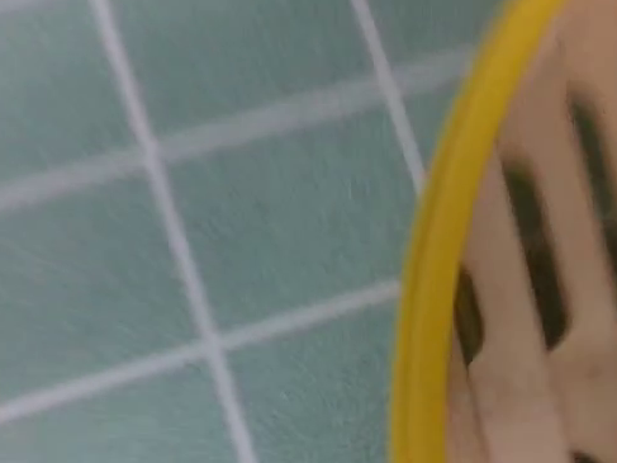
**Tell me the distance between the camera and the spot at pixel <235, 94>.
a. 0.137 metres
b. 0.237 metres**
b. 0.237 metres

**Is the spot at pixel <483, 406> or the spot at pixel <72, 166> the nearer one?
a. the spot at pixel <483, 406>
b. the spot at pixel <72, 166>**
a. the spot at pixel <483, 406>

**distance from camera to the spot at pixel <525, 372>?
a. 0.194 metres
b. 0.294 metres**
a. 0.194 metres

